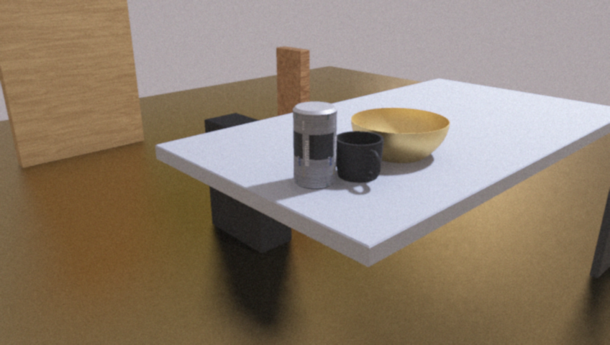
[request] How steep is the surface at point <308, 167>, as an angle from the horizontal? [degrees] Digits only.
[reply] 90
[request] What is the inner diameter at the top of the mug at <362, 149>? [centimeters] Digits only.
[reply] 7
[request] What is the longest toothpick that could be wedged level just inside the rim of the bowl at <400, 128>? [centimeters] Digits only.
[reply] 17
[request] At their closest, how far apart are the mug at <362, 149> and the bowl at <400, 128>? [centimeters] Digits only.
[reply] 1
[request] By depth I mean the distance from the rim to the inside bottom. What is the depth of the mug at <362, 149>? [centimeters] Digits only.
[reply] 5
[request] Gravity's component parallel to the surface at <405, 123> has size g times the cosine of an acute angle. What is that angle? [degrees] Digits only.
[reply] 25
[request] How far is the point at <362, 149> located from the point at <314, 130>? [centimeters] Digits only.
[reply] 8
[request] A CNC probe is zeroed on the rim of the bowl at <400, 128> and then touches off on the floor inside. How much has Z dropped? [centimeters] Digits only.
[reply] 6
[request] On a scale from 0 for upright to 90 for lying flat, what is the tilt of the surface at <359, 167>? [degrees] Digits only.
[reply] 6
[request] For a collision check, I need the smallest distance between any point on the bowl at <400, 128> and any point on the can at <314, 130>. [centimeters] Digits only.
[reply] 8
